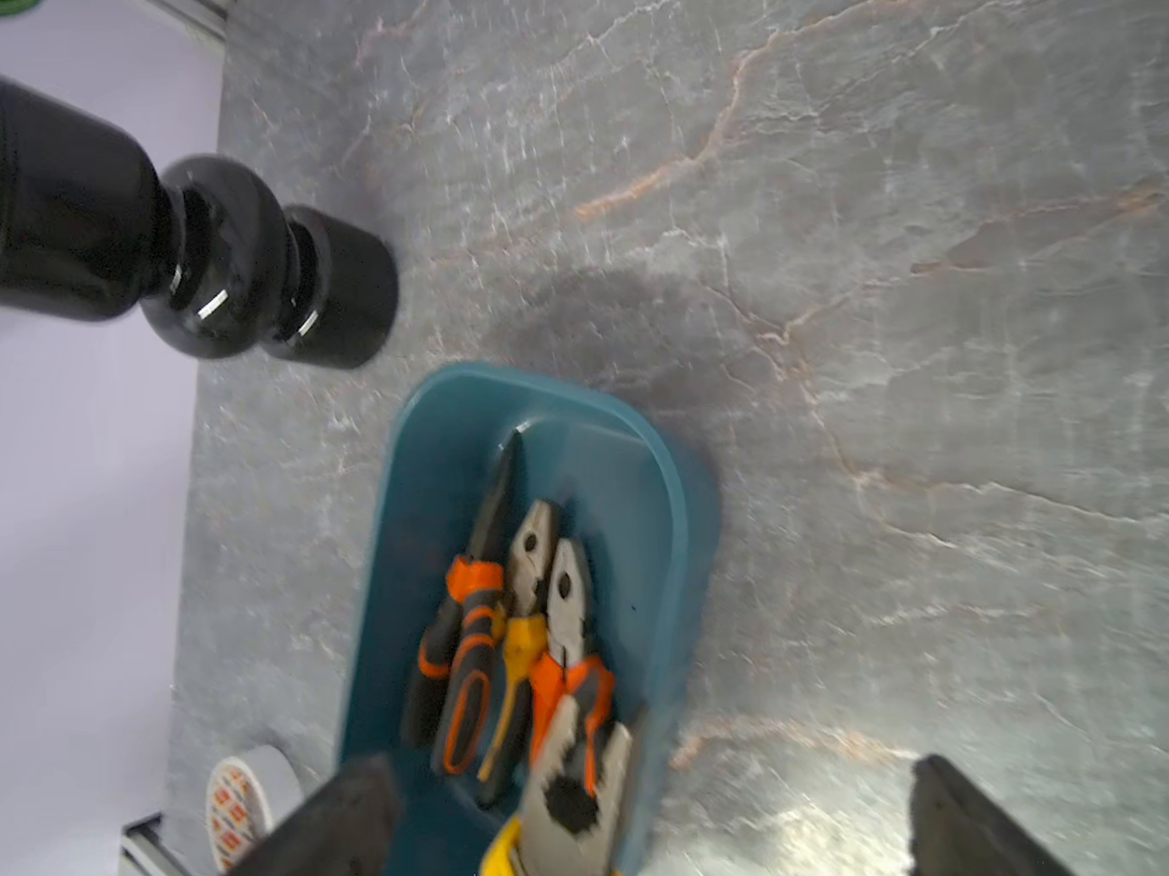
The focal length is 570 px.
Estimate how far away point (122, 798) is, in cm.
53.9
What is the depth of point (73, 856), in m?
0.515
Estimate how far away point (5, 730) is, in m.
0.465
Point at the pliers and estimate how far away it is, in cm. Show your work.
Location: (532, 549)
Opposite edges: (500, 800), (542, 500)
Span in the image = √((542 − 500)² + (800 − 500)²) = 303 px
Real span ≈ 15.2 cm
Distance = focal length × real span ÷ span in the image = 570 × 15.2 ÷ 303 = 28.6 cm
